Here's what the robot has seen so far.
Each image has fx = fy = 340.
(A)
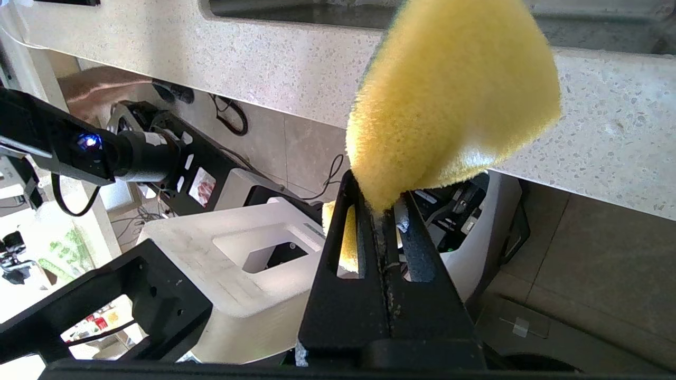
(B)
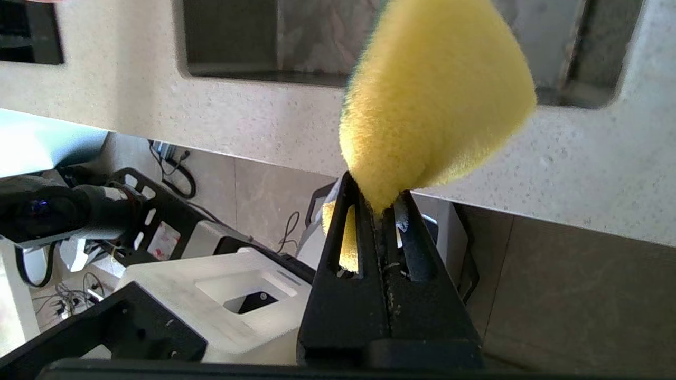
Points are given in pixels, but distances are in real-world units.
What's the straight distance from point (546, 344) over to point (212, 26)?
The distance separating point (546, 344) and point (212, 26) is roughly 139.6 cm.

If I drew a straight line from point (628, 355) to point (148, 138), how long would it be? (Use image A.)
The estimated distance from point (148, 138) to point (628, 355) is 149.3 cm.

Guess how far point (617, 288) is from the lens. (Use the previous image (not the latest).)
The depth of point (617, 288) is 108.3 cm.

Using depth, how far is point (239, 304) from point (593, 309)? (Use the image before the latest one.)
Measured in 3D, the distance from point (239, 304) to point (593, 309) is 131.6 cm.

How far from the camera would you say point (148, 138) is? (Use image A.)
Looking through the camera, point (148, 138) is about 57.1 cm away.

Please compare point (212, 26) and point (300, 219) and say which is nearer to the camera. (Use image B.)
Looking at point (212, 26) and point (300, 219), the camera sits closer to point (212, 26).

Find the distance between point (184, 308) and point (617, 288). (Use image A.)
The estimated distance from point (617, 288) to point (184, 308) is 132.2 cm.

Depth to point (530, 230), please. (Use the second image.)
The camera is separated from point (530, 230) by 116.8 cm.

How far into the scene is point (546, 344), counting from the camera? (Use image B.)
The distance between the lens and point (546, 344) is 119.6 cm.

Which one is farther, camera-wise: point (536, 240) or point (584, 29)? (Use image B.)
Measured from the camera, the farther of point (536, 240) and point (584, 29) is point (536, 240).

